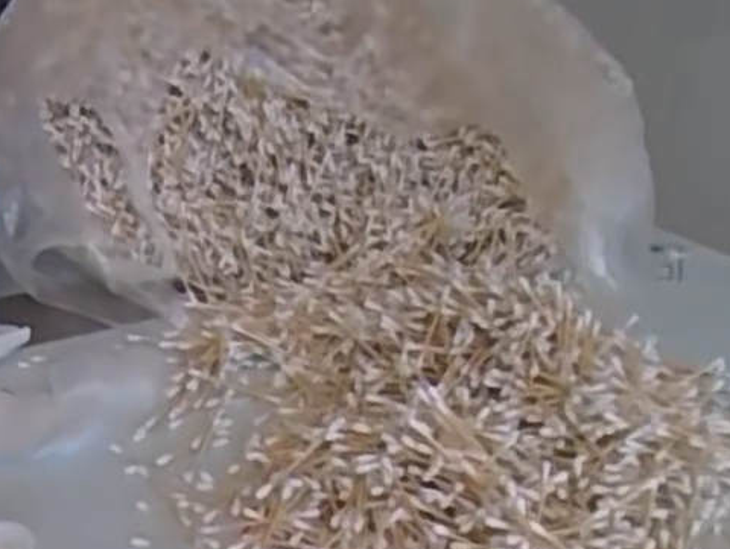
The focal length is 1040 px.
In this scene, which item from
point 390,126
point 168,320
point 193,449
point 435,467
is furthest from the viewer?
point 390,126

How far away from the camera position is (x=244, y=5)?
0.93 metres

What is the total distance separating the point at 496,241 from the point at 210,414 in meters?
0.32

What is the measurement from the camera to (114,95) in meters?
0.87

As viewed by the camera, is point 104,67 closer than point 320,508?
No

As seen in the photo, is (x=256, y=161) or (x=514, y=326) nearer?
(x=514, y=326)

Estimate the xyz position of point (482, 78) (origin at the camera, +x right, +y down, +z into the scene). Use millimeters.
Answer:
(104, -175, 932)

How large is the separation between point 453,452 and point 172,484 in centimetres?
17.6

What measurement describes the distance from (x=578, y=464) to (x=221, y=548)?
217 millimetres

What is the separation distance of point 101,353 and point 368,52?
36.2 cm

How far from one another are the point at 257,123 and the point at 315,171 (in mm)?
69

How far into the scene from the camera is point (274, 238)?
903 mm

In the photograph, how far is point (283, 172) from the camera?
918 millimetres

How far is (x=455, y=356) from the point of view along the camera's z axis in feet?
2.45

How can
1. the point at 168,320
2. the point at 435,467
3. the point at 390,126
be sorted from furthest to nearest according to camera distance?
1. the point at 390,126
2. the point at 168,320
3. the point at 435,467

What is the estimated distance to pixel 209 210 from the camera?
869mm

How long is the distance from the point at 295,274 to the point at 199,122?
0.16m

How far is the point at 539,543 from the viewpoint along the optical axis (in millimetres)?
542

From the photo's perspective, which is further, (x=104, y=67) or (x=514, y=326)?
(x=104, y=67)

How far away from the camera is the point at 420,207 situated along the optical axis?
0.93 metres

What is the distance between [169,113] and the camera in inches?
35.26

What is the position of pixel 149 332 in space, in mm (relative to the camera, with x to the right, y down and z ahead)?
(-172, 46, 823)

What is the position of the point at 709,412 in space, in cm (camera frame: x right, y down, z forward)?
(22.2, 9.0, 69.3)
